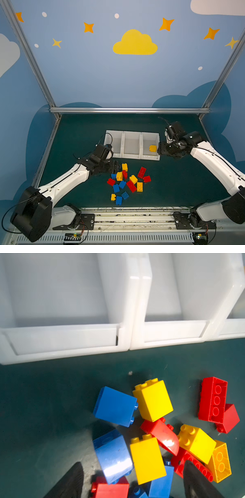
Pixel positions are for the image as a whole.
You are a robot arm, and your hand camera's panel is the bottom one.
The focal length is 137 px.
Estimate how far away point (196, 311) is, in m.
0.198
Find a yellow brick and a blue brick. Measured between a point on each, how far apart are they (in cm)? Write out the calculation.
Yellow brick: pixel (147, 461), depth ≈ 15.2 cm
Blue brick: pixel (113, 454), depth ≈ 14.4 cm
Offset in the image plane ≈ 3.8 cm
Depth offset = 15.2 − 14.4 = 0.8 cm
Straight-line distance = √(offset in the image plane² + depth offset²) = √(3.8² + 0.8²) = 3.9 cm
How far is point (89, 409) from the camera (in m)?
0.167
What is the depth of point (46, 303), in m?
0.154
